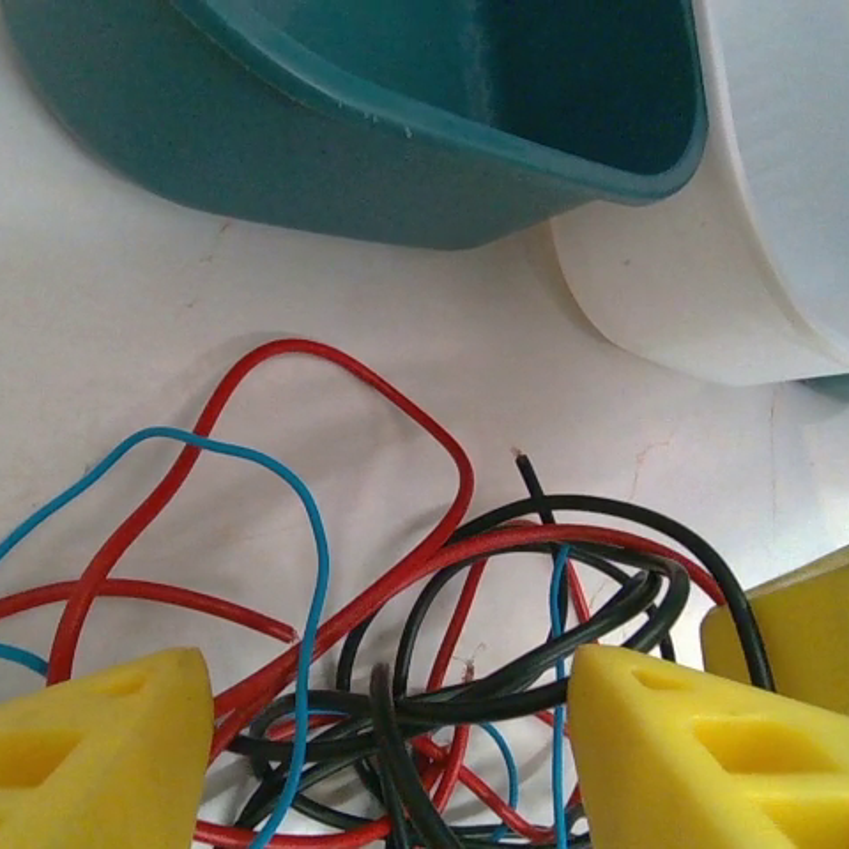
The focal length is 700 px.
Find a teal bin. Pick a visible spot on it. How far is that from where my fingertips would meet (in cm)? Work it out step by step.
Where the fingertips would meet: pixel (389, 682), depth: about 9.4 cm
Teal bin: pixel (402, 122), depth: about 10.5 cm
Forward = object depth - fingertip depth = 10.5 - 9.4 = 1.1 cm
Right of the fingertips: about 0.2 cm
Down from the fingertips: about -8.0 cm
Straight-line distance = sqrt(forward^2 + right^2 + down^2) = sqrt(1.1^2 + 0.2^2 + (-8.0)^2) = 8.1 cm
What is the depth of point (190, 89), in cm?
10.6
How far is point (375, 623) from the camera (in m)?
0.164
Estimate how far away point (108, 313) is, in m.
0.138
